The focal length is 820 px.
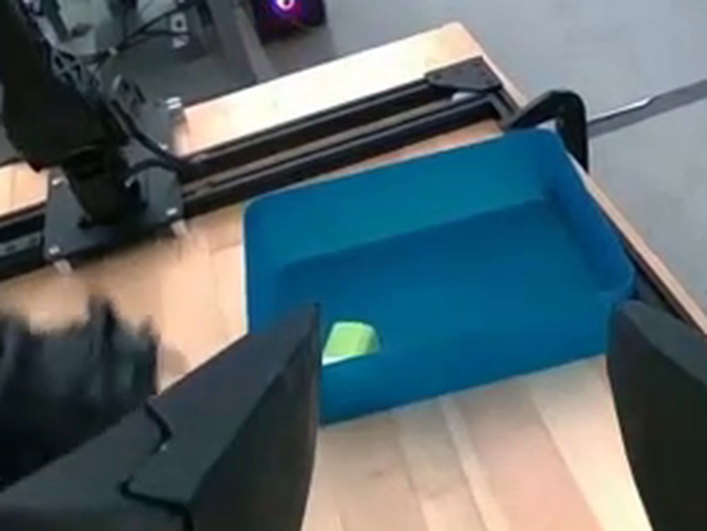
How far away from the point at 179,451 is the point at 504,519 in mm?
454

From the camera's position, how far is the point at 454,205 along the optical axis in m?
0.685

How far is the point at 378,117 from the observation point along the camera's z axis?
785 millimetres

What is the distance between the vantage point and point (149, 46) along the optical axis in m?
2.542

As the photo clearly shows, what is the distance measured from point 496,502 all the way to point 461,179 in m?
0.274

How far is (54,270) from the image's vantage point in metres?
0.742

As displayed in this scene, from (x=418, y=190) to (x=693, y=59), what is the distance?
5.946 feet

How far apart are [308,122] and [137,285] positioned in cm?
22.6

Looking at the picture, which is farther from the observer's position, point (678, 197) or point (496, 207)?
point (678, 197)

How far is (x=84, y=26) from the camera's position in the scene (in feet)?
9.139

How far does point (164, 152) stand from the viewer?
2.551ft

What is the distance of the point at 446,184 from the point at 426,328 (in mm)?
130

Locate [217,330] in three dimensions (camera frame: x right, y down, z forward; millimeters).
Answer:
(-104, 49, 647)

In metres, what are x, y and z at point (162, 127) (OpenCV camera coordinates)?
(-0.192, -0.141, 0.831)

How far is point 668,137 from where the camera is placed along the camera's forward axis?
1.965 meters

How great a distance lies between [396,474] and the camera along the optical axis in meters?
0.527

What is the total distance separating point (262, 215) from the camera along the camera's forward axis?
0.668m

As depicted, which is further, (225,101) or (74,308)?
(225,101)

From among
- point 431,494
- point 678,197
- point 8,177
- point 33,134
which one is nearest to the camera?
point 431,494

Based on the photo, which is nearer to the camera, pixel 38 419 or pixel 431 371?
pixel 38 419

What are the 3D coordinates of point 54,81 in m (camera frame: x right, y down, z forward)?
(-0.227, -0.140, 0.624)

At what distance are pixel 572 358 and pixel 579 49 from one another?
1.956 m

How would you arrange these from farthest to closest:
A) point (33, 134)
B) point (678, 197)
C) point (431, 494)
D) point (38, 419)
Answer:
point (678, 197) → point (33, 134) → point (431, 494) → point (38, 419)
